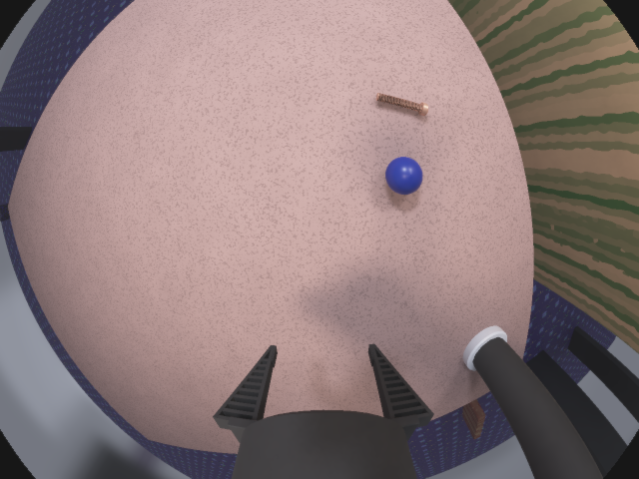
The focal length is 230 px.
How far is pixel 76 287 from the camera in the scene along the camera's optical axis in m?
0.296

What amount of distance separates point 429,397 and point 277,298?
363 mm

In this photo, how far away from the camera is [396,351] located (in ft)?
1.001

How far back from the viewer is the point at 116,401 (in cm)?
41.6

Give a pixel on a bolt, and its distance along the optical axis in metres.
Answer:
(403, 104), 0.208 metres

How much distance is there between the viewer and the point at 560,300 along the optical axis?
1.055 metres

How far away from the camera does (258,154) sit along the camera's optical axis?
236mm

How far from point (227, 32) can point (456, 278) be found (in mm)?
445

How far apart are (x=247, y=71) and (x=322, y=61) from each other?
88mm

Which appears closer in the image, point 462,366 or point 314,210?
point 314,210

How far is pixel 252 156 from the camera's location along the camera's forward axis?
9.32 inches

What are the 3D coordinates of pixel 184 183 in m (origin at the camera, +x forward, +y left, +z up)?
(0.244, 0.166, 0.069)

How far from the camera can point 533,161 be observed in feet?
1.395

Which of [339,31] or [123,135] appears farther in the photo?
[123,135]

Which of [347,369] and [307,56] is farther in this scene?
[347,369]

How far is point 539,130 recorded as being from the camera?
1.160 ft

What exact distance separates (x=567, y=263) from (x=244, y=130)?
0.842 meters

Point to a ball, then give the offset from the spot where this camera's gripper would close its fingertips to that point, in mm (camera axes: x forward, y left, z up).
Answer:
(403,176), offset (55, -78, 137)

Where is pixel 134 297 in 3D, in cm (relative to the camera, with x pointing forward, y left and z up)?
(29.1, 31.0, -9.8)
